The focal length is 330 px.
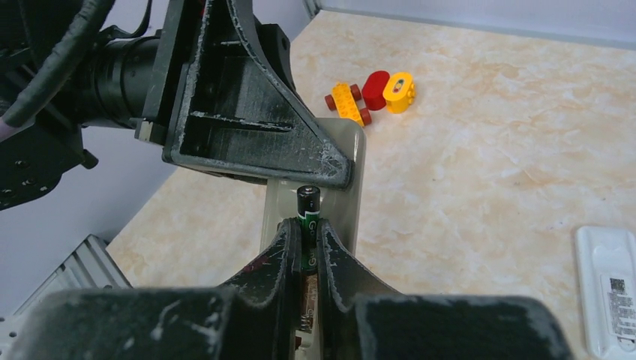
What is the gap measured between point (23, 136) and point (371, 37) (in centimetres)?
61.6

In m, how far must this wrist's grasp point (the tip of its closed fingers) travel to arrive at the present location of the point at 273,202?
0.025

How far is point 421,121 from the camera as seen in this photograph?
511 mm

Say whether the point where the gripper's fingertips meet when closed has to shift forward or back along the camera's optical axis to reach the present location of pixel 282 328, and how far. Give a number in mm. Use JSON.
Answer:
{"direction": "back", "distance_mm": 78}

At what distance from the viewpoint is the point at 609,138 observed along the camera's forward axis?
0.399 meters

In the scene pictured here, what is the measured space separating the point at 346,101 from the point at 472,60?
22.2 centimetres

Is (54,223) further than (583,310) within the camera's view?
Yes

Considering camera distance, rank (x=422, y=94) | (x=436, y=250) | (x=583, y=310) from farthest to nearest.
(x=422, y=94), (x=436, y=250), (x=583, y=310)

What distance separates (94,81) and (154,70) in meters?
0.056

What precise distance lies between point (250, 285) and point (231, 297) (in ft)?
0.134

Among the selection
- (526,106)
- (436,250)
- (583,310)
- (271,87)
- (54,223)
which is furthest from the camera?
(54,223)

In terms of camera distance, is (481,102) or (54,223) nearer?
(481,102)

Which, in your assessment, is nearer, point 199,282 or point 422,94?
point 199,282

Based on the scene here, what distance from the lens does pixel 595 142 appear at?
1.322 ft

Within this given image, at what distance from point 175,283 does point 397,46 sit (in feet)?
1.894

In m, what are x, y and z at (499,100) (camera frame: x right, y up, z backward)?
(0.271, 0.123, -0.481)

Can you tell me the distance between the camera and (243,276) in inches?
3.29

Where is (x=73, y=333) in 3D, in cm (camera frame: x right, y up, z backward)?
(-2.4, -1.5, -3.1)

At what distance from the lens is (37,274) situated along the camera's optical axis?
1.965 ft

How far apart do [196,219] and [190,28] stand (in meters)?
0.453

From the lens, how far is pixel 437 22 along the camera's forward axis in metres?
0.624

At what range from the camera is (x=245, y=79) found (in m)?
0.159

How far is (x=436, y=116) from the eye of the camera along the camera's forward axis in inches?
19.90

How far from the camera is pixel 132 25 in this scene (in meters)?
0.554

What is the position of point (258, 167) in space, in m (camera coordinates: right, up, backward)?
(-0.027, 0.007, -0.149)

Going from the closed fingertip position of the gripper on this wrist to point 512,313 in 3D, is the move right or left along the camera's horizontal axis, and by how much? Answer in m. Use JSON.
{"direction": "right", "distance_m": 0.024}

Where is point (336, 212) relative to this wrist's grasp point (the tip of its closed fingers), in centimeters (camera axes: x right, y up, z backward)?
(1.3, 0.6, -0.4)
